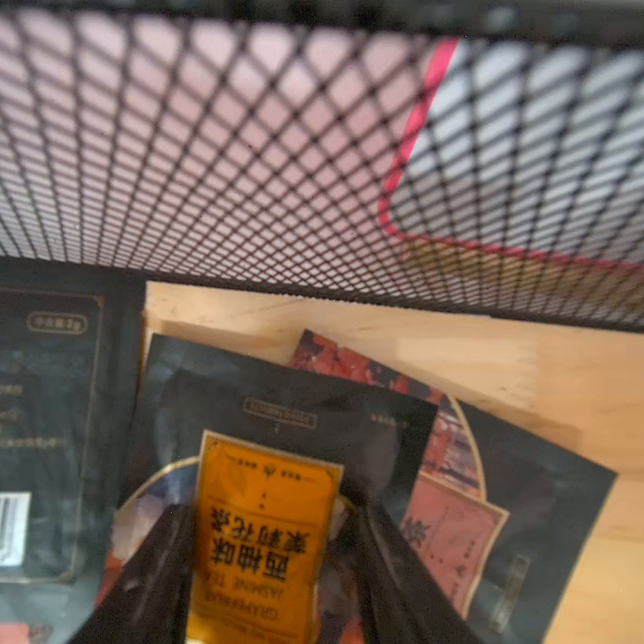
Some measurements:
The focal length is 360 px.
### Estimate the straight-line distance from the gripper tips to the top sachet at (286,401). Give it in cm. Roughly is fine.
3cm

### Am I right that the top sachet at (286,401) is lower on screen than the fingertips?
no

